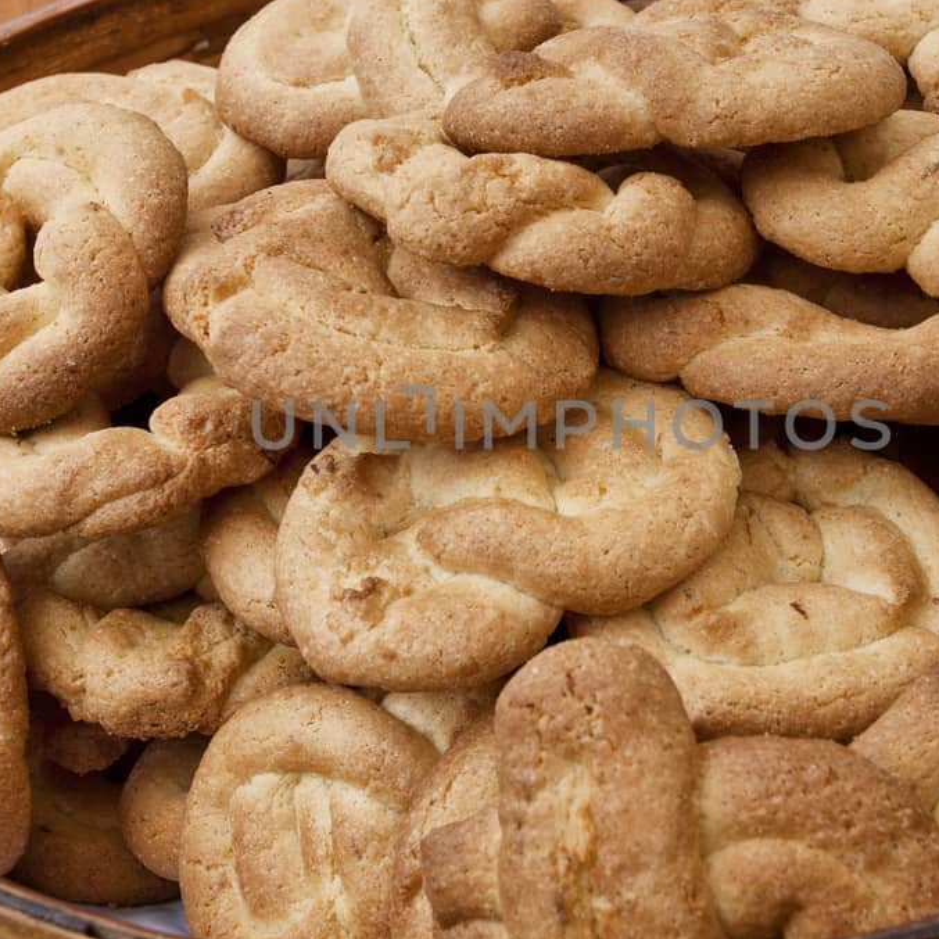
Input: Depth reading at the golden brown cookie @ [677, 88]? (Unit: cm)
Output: 54.4 centimetres.
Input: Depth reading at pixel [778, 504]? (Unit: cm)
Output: 57.0 centimetres.
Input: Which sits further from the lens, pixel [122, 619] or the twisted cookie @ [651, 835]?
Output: Pixel [122, 619].
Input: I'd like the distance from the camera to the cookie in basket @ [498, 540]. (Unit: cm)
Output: 52.0 centimetres.
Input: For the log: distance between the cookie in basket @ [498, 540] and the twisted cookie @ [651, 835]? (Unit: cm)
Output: 9.1 centimetres.
